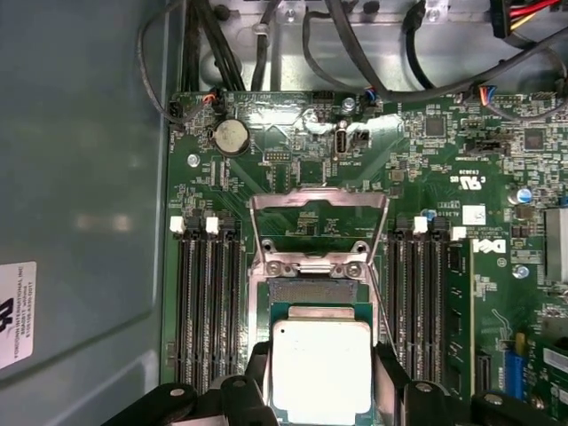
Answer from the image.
[request] Guess how far the green board at column 293, row 160 is from the lens. Report lengths in centimeters.
[reply] 21
[request] Which of the point at column 73, row 324 or the point at column 485, row 166 is the shorter distance from the camera?
[reply] point at column 73, row 324
[request] From the camera's point of view, is the point at column 406, row 164 more than 10 centimetres away? Yes or no?
[reply] Yes
[request] Find the real distance, not the image one, between the point at column 73, row 324 and the green board at column 293, row 160. Report lengths in centimeters.
[reply] 14
